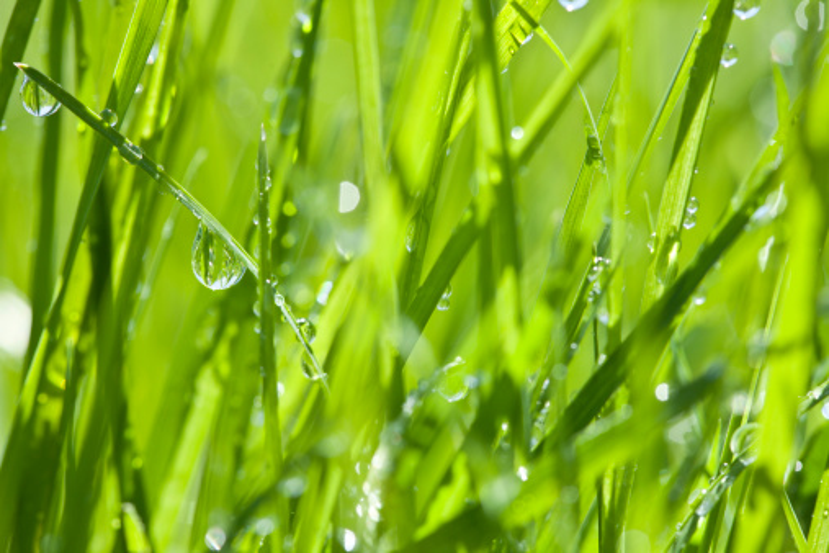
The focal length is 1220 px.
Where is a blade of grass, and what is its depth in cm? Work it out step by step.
Pixel: (165, 185)
Endpoints: (18, 64), (319, 368)
Size in the image = sqrt((319 - 18)**2 + (368 - 64)**2) = 428 px
Actual size ~ 2.4 cm
Depth = focal length * actual size / size in the image = 1220 * 2.4 / 428 = 6.8 cm
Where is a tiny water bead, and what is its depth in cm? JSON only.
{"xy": [215, 260], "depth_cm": 7.7}
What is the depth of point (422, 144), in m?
0.073
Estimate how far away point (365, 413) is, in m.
0.069
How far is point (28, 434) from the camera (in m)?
0.072
